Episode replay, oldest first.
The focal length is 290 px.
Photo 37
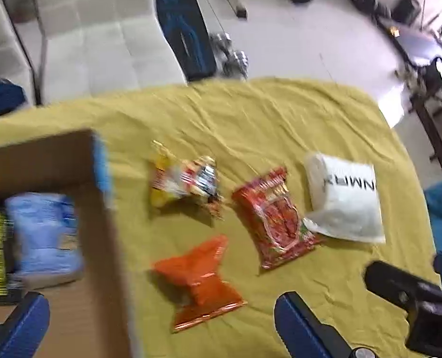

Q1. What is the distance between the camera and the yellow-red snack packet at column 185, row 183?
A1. 0.328m

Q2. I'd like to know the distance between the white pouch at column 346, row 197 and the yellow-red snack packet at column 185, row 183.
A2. 0.213m

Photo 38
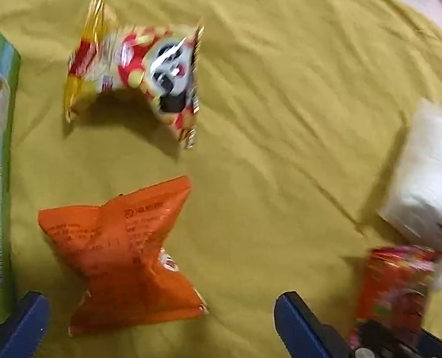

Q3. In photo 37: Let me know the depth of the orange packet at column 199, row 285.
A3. 0.292m

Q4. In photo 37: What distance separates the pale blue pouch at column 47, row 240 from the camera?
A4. 0.243m

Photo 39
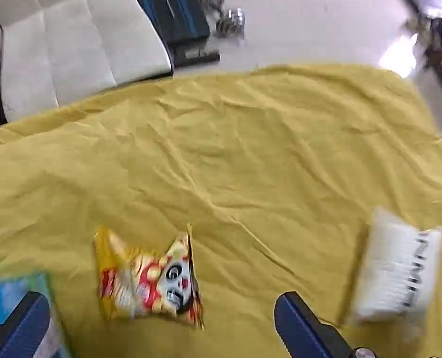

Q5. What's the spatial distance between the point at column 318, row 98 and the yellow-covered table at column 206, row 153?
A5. 0.131m

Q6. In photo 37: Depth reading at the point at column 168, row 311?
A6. 0.280m

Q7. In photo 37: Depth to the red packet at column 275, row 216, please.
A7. 0.341m

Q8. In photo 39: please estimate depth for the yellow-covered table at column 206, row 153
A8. 0.241m

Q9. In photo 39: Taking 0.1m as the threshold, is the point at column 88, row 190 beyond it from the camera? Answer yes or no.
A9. yes

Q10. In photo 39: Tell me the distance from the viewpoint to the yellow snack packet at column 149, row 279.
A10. 0.203m

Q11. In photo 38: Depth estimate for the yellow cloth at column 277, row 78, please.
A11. 0.178m

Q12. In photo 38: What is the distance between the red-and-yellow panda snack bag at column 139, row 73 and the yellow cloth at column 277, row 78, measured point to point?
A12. 0.085m

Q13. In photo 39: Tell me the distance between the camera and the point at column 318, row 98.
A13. 0.275m

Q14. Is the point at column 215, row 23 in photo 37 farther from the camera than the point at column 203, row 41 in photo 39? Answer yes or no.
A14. yes

